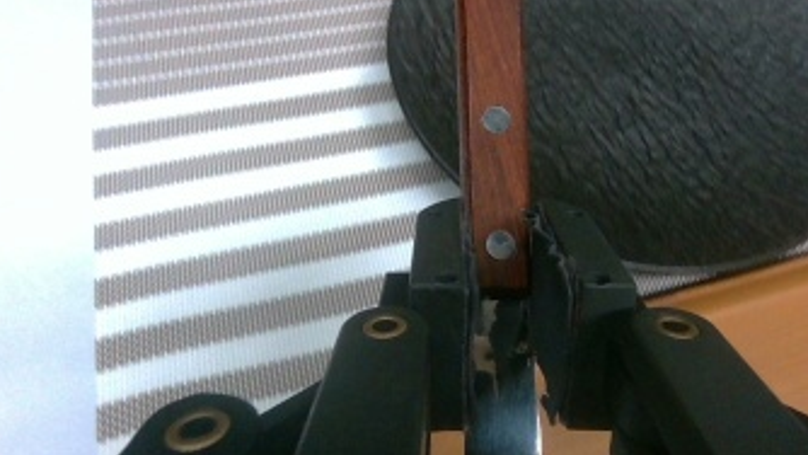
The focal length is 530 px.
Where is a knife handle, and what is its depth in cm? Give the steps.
Location: (492, 95)
Edges: (460, 114), (525, 112)
Apparent size = √((525 − 460)² + (114 − 112)²) = 65 px
Real size ≈ 1.2 cm
Depth = focal length × real size / apparent size = 530 × 1.2 / 65 = 9.8 cm
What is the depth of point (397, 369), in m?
0.07
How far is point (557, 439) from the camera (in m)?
0.17
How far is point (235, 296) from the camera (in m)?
0.19
